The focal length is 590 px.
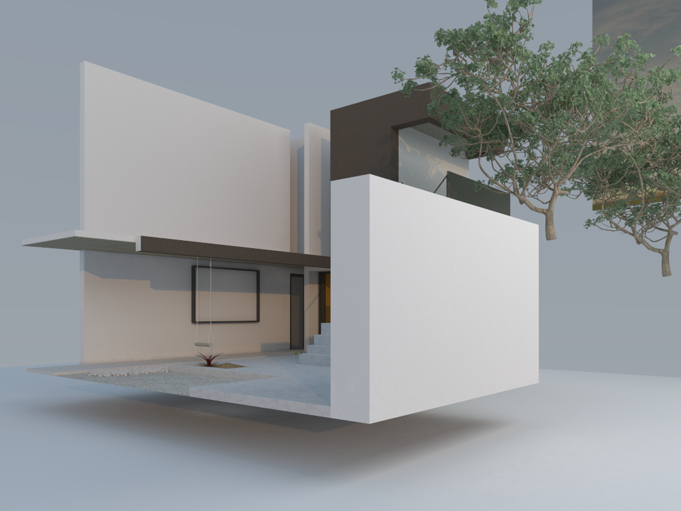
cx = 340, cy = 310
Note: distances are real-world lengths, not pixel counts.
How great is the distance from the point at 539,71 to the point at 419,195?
4.66 meters

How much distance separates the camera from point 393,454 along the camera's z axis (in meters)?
6.98

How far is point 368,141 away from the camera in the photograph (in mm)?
13272

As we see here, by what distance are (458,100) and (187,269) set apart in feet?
22.2

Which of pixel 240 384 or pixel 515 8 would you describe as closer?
pixel 240 384

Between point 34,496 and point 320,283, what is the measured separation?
1032 centimetres

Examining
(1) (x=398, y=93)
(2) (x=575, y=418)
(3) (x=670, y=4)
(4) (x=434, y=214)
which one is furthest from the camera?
(3) (x=670, y=4)

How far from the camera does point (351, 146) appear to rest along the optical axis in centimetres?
1358

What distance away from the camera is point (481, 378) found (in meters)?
7.32

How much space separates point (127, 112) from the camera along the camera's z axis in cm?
1191

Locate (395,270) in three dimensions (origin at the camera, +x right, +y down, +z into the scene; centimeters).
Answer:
(55, -41, 587)

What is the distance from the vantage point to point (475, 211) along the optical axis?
7.22 metres

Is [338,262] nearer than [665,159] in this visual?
Yes

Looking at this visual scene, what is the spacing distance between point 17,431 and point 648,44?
22491 mm

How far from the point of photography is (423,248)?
628 centimetres

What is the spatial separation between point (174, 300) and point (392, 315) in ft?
26.5

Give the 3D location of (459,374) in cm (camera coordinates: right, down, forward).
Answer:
(140, 75, 690)

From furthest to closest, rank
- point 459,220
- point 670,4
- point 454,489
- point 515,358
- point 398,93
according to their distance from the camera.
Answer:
1. point 670,4
2. point 398,93
3. point 515,358
4. point 459,220
5. point 454,489

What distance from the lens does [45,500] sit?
5.29 metres

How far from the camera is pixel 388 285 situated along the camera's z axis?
578 cm

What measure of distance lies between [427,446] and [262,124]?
10.2m

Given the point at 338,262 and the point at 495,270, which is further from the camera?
the point at 495,270

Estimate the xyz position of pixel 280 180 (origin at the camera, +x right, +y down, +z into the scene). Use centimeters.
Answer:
(-155, -338, 1525)
